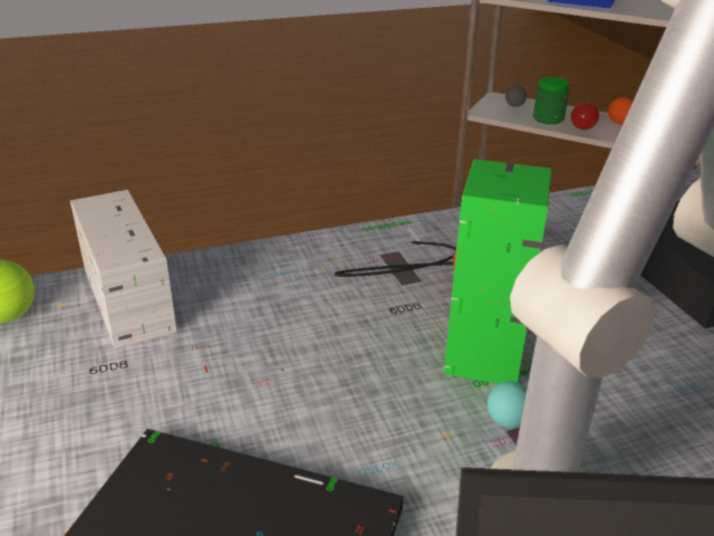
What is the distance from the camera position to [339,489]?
56.8 cm

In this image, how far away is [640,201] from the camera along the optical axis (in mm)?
416

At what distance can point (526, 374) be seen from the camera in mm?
708

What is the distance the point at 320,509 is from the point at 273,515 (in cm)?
3.5

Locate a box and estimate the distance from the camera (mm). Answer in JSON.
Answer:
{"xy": [493, 267], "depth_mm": 631}

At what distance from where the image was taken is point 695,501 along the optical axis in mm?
334

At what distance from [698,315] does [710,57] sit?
45.8 centimetres

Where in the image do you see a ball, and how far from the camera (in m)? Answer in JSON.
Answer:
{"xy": [507, 403], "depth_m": 0.626}

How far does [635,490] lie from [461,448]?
30.1 centimetres

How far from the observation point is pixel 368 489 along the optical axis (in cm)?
56.8

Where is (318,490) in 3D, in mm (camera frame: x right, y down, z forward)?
(-29, 169, 567)

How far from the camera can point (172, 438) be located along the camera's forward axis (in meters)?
0.610

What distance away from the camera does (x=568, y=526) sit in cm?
34.0

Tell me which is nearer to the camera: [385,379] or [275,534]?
[275,534]

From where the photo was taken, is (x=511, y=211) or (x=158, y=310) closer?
(x=511, y=211)

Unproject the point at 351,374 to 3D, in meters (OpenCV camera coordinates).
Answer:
(-0.005, 0.101, 0.704)

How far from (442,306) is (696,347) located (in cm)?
25.7

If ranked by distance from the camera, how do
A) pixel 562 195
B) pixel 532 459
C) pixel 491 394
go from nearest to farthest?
pixel 532 459
pixel 491 394
pixel 562 195

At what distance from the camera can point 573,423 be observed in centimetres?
49.0
